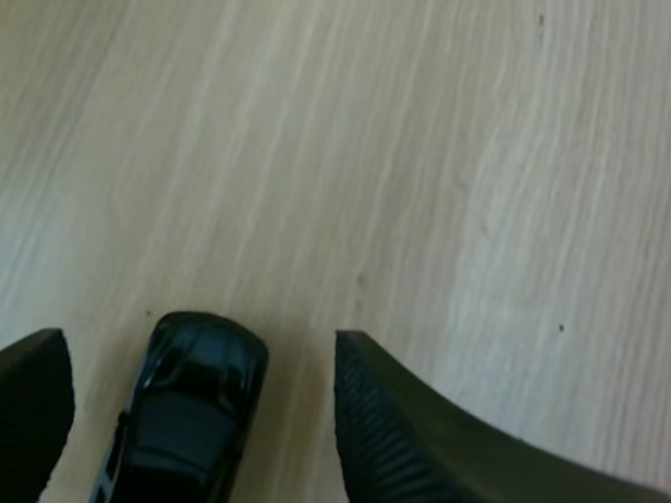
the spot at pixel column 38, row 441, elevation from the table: 0.026 m
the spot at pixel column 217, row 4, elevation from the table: 0.000 m
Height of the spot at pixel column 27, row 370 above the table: 0.032 m
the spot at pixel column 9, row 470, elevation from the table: 0.037 m
